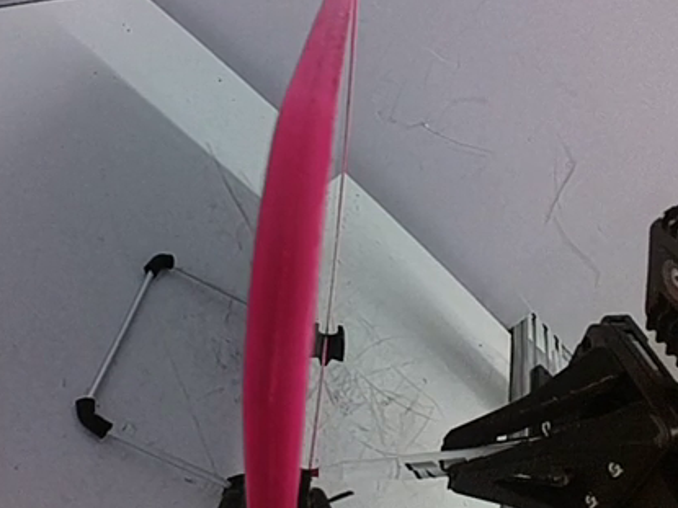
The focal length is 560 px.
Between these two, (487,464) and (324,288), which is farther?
(324,288)

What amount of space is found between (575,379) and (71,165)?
14.99 inches

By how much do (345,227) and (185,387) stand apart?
0.316m

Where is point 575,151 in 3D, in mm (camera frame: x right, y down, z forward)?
(302, -126, 656)

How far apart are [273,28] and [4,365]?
56.3 cm

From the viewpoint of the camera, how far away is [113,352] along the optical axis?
33.0 centimetres

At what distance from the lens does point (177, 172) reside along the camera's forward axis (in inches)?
19.12

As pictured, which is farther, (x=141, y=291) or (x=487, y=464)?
(x=141, y=291)

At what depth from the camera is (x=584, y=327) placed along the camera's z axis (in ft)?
2.467

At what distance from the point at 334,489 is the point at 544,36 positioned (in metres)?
0.548

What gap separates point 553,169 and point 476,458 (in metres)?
0.560

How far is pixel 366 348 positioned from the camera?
0.514 metres

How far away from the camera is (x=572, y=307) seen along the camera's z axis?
0.745 m

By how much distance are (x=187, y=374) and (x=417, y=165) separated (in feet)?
1.495

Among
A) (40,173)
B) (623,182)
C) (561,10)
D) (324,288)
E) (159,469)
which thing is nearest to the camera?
(159,469)

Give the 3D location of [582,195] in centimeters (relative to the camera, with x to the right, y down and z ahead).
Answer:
(31.8, -7.3, 67.7)

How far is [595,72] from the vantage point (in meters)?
0.609

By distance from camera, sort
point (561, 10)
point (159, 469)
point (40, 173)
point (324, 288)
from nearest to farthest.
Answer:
point (159, 469) → point (40, 173) → point (324, 288) → point (561, 10)

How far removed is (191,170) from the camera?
1.647ft

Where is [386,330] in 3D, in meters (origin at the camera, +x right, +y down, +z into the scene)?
(0.048, 0.077, 0.553)

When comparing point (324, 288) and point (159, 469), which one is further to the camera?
point (324, 288)

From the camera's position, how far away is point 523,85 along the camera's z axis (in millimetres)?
640

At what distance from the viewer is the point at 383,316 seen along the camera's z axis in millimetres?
564
